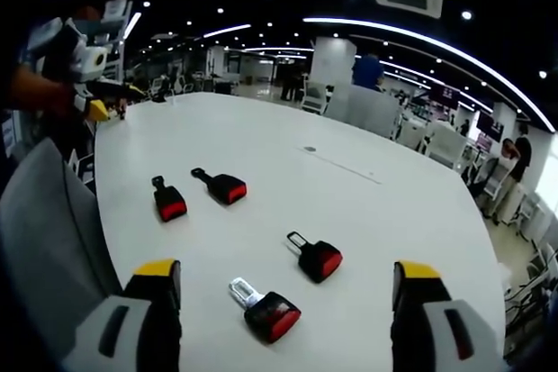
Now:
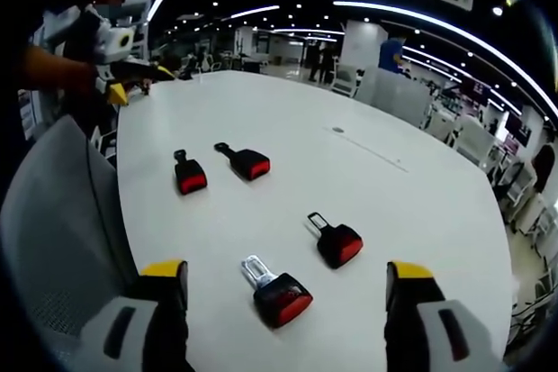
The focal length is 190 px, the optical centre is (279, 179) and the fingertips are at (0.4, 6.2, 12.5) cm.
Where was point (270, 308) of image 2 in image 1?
[261, 326]
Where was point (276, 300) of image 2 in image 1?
[266, 317]
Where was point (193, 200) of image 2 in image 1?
[175, 226]
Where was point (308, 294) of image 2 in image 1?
[296, 309]
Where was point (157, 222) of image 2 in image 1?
[142, 249]
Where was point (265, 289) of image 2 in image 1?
[254, 308]
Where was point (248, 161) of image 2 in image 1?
[226, 186]
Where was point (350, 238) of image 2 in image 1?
[329, 253]
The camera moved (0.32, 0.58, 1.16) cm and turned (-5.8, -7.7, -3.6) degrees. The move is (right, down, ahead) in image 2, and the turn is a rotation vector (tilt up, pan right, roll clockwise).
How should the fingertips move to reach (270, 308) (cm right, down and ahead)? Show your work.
Same point in image 1: (261, 326)
Lens distortion: too large to triangulate
Depth by eye ~ 15.3 cm
Right of the camera ~ -0.9 cm
Down from the camera ~ 12.4 cm
Offset = (right, down, depth) - fingertips = (-0.9, 12.4, 15.3) - (0.4, 6.2, 12.5) = (-1.3, 6.2, 2.8) cm
Between the fingers? no
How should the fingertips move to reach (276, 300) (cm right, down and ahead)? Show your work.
Same point in image 1: (266, 317)
Lens distortion: too large to triangulate
Depth by eye ~ 15.8 cm
Right of the camera ~ -0.3 cm
Down from the camera ~ 11.7 cm
Offset = (right, down, depth) - fingertips = (-0.3, 11.7, 15.8) - (0.4, 6.2, 12.5) = (-0.7, 5.5, 3.3) cm
Between the fingers? no
